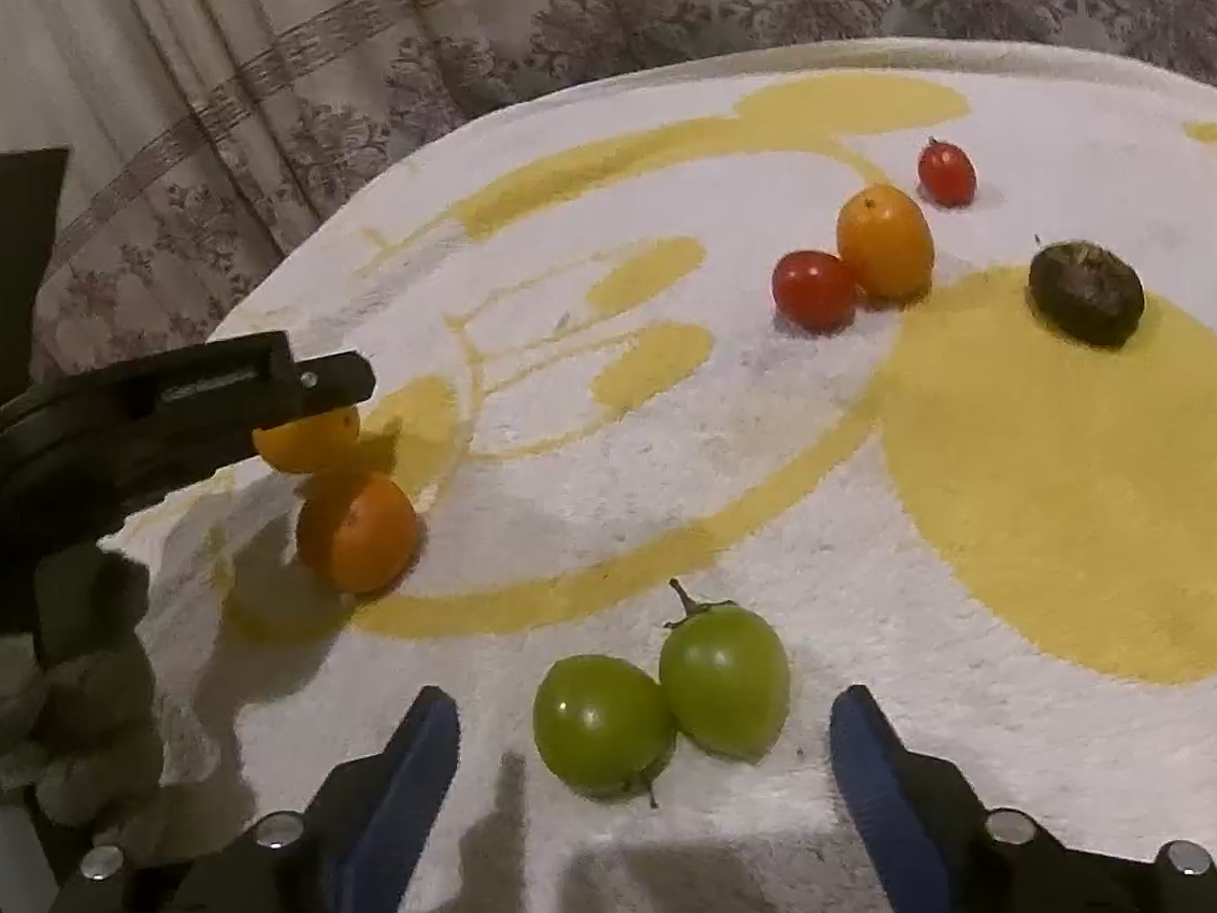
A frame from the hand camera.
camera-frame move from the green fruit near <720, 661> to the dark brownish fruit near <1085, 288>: 12 centimetres right, 10 centimetres up and 4 centimetres forward
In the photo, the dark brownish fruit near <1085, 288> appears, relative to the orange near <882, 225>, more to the right.
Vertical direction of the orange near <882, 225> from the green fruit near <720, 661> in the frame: up
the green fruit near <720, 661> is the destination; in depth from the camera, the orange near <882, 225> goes closer
